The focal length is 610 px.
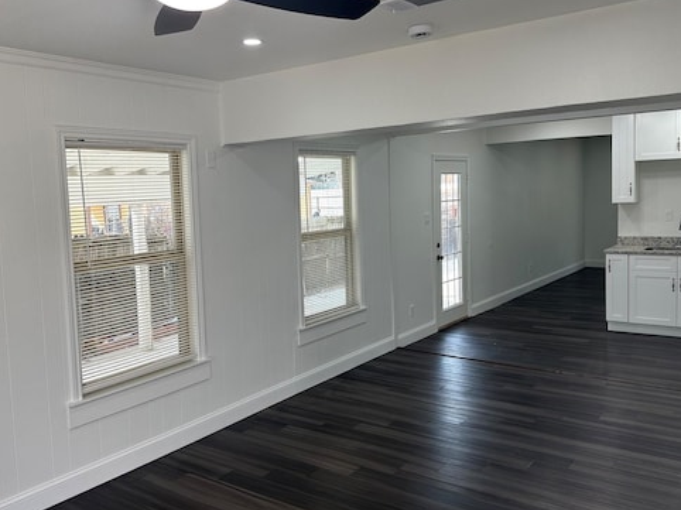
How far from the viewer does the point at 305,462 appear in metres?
3.84

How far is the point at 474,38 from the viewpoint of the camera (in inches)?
128

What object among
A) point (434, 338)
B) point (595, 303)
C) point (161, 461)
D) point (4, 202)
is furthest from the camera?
point (595, 303)

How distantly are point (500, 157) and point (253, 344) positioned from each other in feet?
16.7

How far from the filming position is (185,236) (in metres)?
4.15

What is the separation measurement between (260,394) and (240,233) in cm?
127

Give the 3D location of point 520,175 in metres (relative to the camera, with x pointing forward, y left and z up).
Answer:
(8.96, -2.60, 1.15)

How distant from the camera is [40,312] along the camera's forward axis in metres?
3.33

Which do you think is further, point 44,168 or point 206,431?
point 206,431

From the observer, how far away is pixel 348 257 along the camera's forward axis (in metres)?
5.72

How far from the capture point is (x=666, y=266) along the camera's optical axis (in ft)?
20.9

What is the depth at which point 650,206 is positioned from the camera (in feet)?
22.9

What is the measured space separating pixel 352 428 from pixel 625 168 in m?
4.49

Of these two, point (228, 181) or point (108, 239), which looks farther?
point (228, 181)

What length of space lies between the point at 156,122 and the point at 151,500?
2.30 meters

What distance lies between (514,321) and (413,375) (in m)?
2.42

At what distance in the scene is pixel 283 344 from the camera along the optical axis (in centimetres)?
498

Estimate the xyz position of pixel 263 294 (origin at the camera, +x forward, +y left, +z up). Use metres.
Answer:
(4.77, 0.61, -0.31)

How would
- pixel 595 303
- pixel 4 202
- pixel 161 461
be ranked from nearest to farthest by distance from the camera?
pixel 4 202 → pixel 161 461 → pixel 595 303

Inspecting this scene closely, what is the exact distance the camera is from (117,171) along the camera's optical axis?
3.72 m

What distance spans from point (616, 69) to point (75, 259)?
3.04m

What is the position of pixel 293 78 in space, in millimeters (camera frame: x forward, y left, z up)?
(4015, 315, 1169)

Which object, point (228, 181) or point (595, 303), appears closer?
point (228, 181)
